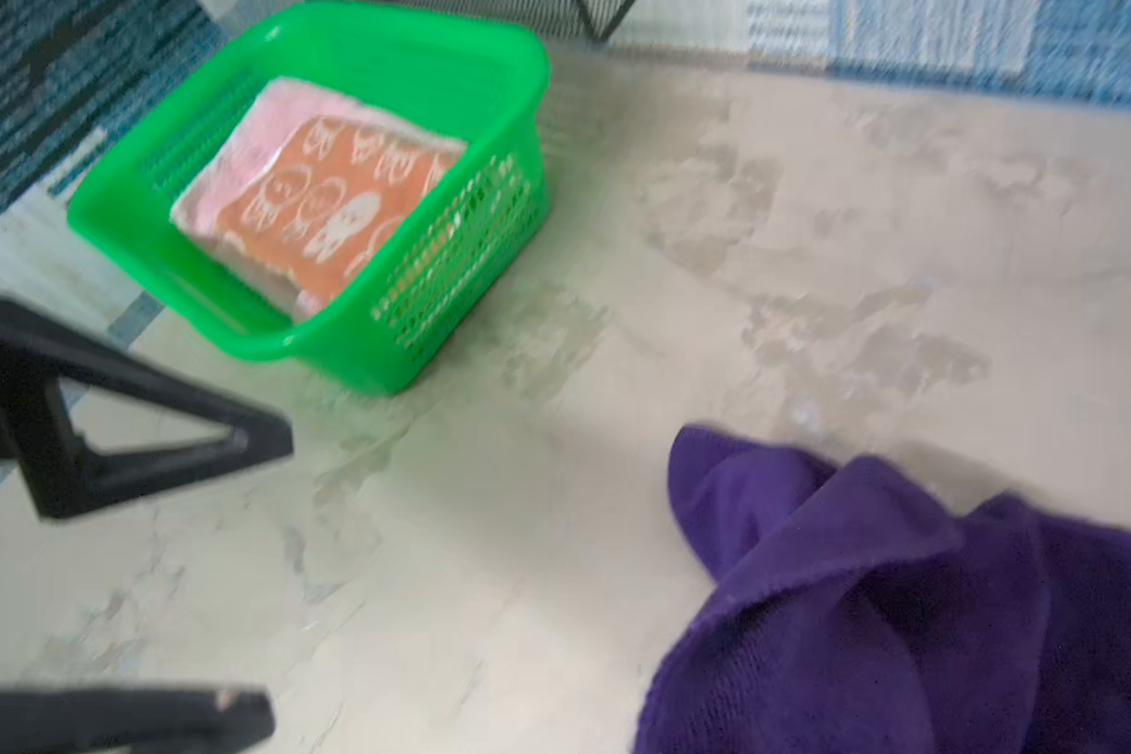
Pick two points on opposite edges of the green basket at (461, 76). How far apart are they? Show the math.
Real span ~ 26.7 cm
Edges: (203, 334), (464, 18)
Span in pixels = sqrt((464 - 203)**2 + (334 - 18)**2) = 410 px
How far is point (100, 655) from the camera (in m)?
0.40
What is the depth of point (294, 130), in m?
0.54
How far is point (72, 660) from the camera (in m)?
0.40
